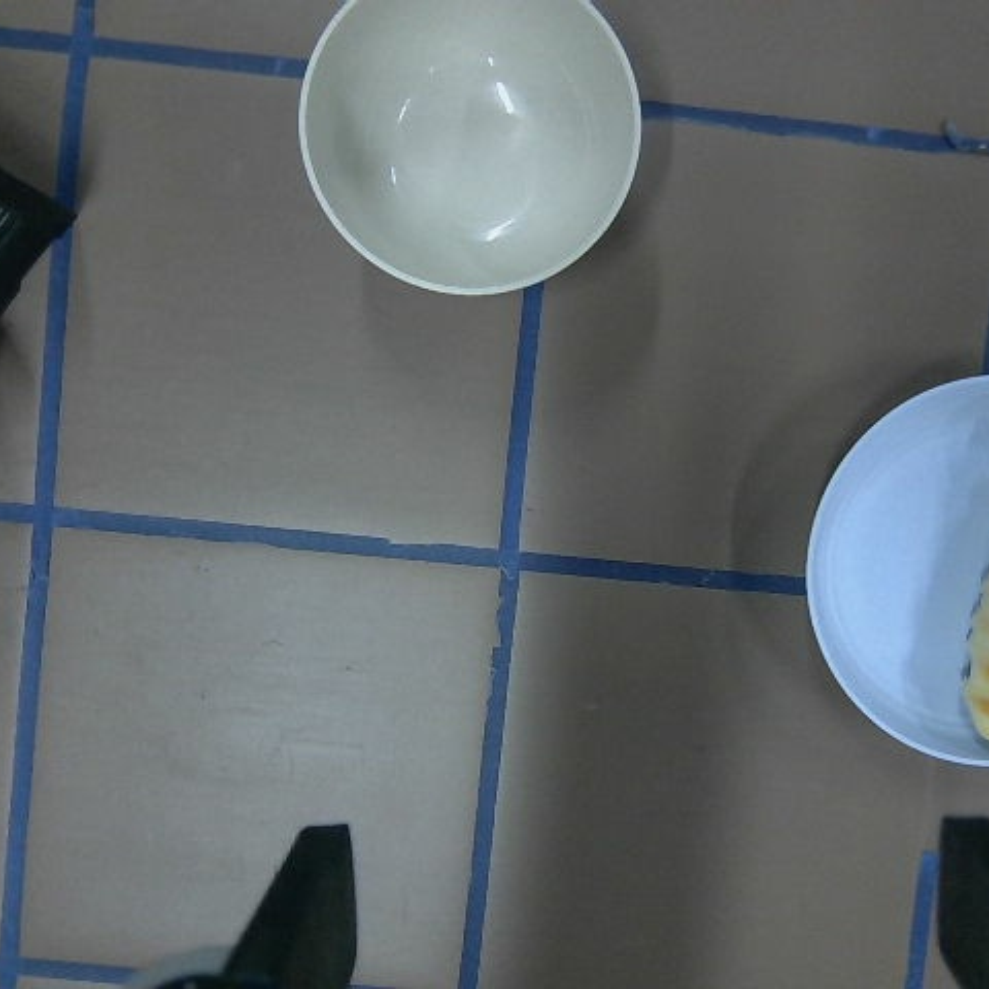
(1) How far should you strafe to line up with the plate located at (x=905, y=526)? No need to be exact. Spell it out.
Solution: Right by one hundred sixty-three millimetres
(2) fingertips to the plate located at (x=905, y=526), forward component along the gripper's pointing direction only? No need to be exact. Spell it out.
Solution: Three hundred forty-six millimetres
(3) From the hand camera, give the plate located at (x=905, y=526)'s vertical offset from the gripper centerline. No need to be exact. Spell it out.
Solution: Up by four millimetres
